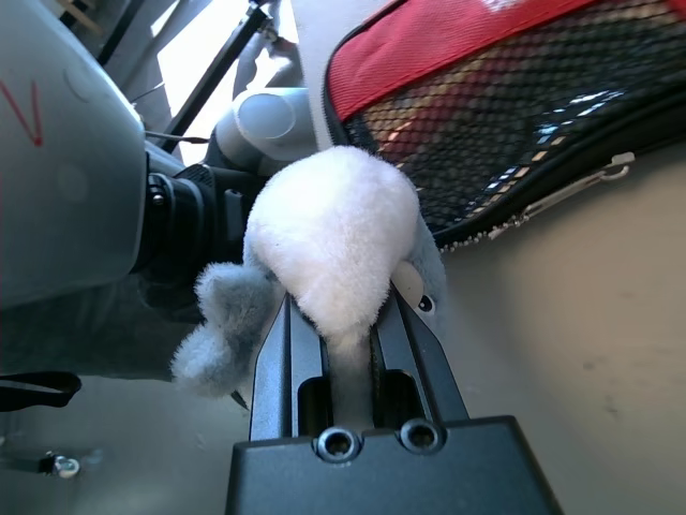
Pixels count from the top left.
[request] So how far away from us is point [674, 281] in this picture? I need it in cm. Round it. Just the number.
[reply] 14
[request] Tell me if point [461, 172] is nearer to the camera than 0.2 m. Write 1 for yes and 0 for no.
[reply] 1
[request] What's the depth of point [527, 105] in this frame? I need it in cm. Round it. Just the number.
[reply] 16
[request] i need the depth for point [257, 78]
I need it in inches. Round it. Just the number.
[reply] 39
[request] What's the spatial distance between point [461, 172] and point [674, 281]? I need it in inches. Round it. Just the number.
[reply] 3
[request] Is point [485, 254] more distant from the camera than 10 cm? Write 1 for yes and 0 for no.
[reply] 1
